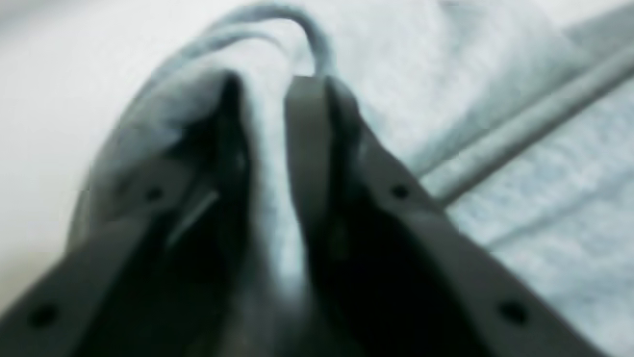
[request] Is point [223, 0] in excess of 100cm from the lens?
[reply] No.
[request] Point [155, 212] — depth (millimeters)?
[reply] I'd estimate 82mm.
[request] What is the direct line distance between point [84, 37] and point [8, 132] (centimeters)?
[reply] Just about 12.1cm.
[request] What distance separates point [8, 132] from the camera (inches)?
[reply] Estimated at 17.8in.
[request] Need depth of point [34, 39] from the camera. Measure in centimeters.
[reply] Looks like 51.9cm.
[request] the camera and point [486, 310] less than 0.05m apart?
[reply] No.
